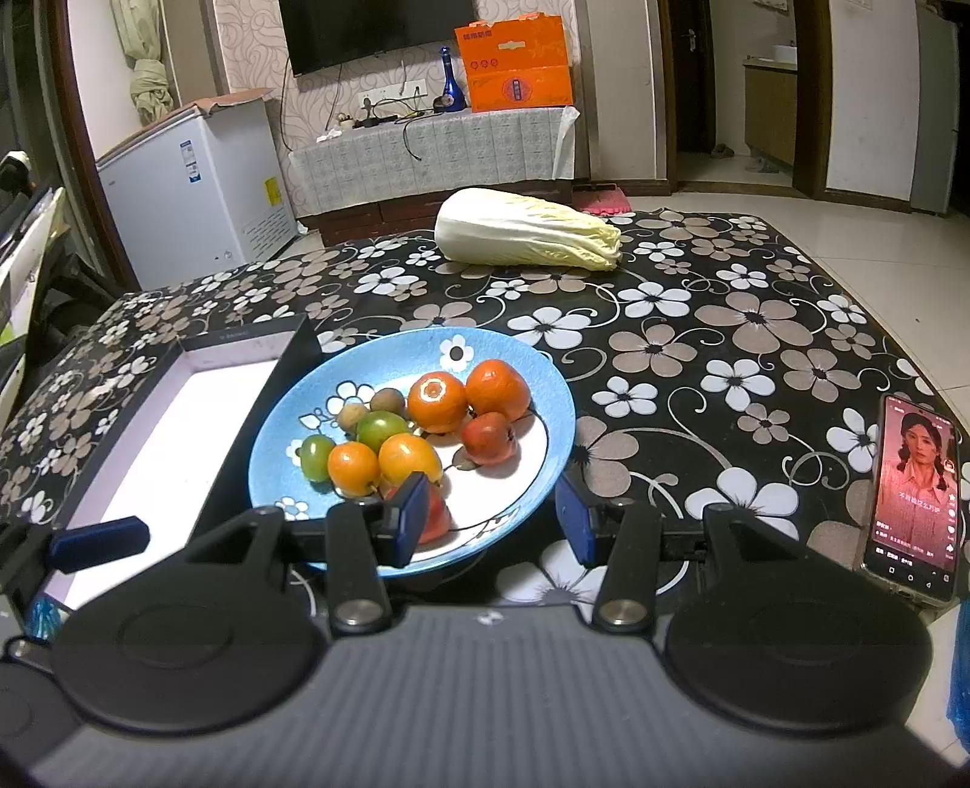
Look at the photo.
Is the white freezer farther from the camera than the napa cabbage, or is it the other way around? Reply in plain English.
Comparing the napa cabbage and the white freezer, the more distant object is the white freezer.
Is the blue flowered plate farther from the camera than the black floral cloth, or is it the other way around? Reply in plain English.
Comparing the black floral cloth and the blue flowered plate, the more distant object is the black floral cloth.
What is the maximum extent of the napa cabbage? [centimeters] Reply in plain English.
The actual length of the napa cabbage is close to 20.0 centimeters.
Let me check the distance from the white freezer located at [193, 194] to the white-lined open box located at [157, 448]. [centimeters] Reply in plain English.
The direct distance between the white freezer and the white-lined open box works out to 183.6 centimeters.
